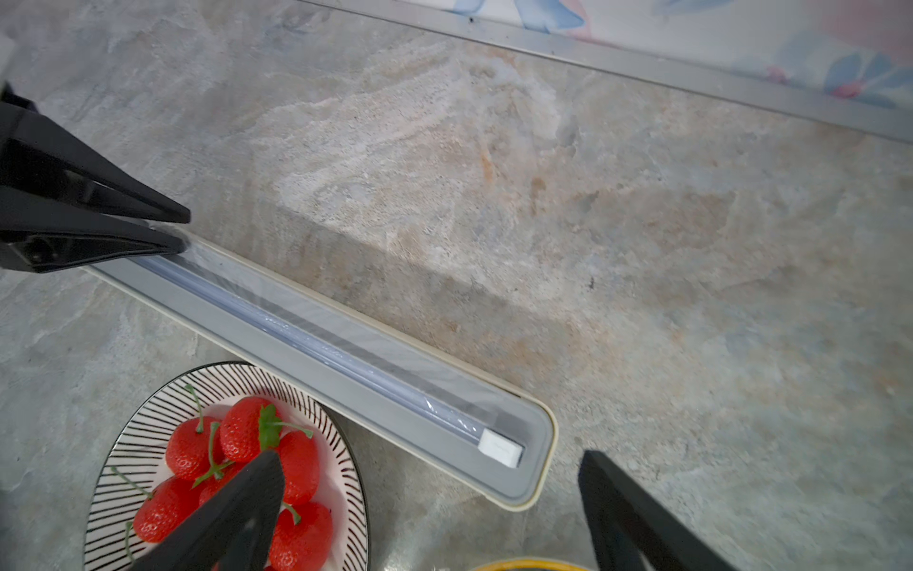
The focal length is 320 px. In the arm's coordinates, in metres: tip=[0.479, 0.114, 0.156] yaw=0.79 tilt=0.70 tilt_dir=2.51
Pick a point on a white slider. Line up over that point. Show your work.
White slider: at (501, 447)
Where the gripper would land: (456, 422)
Gap right in the picture ≈ 0.023 m
Gap up in the picture ≈ -0.009 m
Picture right, in the arm's axes = (cos(yaw), sin(yaw)) = (cos(0.79), sin(0.79)) = (0.704, 0.710)
Picture up, in the arm's axes = (-sin(yaw), cos(yaw)) = (-0.710, 0.704)
Move = gap right · picture right + gap up · picture up = 0.023 · (0.704, 0.710) + (-0.009) · (-0.710, 0.704) = (0.023, 0.010) m
Goal = tip + move = (0.479, 0.114) + (0.023, 0.010) = (0.502, 0.124) m
Length of the move = √(0.023² + 0.010²) = 0.025 m
Lined up before moving (within 0.02 m)? 0.025 ≥ 0.02, so no
